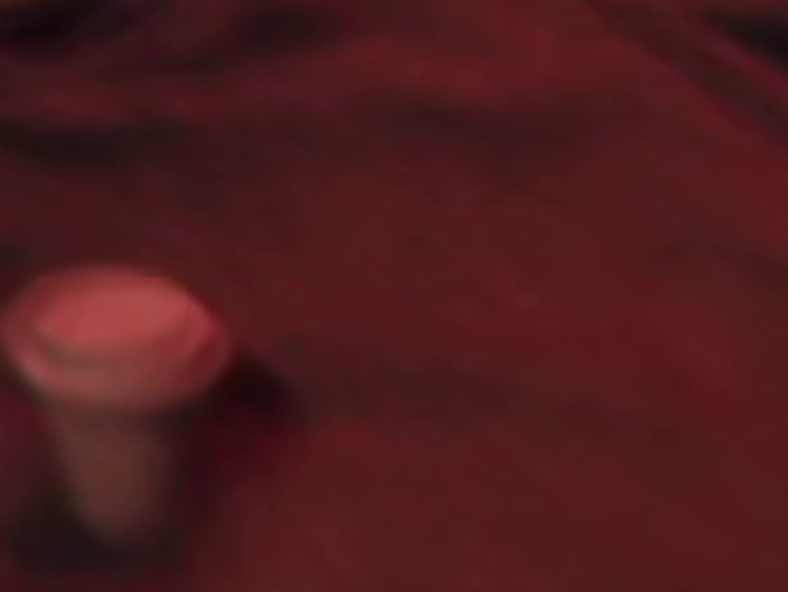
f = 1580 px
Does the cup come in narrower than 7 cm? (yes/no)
Yes.

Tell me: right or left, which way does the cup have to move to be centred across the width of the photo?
Right.

